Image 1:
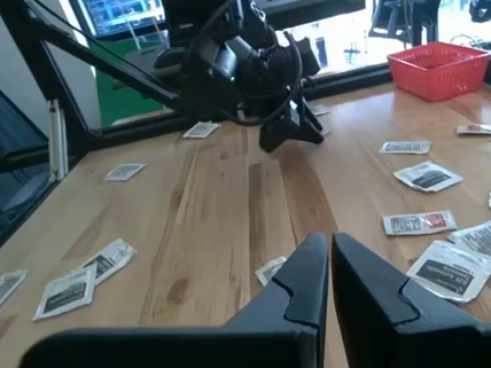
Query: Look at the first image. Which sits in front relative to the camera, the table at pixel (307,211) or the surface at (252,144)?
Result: It looks like the table at pixel (307,211) is nearer.
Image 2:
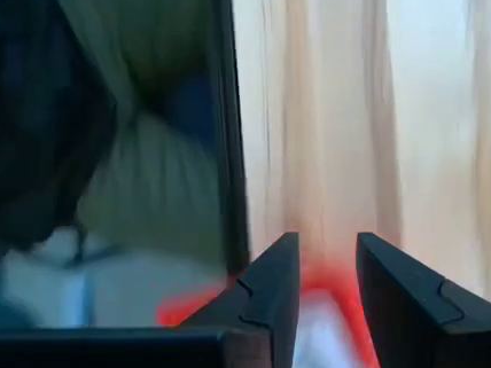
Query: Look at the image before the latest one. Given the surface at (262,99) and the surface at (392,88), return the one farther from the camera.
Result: That's the surface at (392,88).
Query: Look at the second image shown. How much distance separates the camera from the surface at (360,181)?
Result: Around 18.6 cm.
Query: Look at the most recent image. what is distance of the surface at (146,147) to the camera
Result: About 52.4 cm from the camera.
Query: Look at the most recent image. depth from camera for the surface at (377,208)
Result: Close to 18.1 cm.
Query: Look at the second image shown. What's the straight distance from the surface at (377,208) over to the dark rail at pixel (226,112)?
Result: 10.9 cm or so.
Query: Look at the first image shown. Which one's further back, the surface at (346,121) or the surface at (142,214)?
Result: The surface at (346,121) sits farther back.
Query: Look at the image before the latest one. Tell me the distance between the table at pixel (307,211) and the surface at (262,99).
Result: 16.2 cm or so.
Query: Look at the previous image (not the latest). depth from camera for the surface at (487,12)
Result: Depth: 247.0 cm.
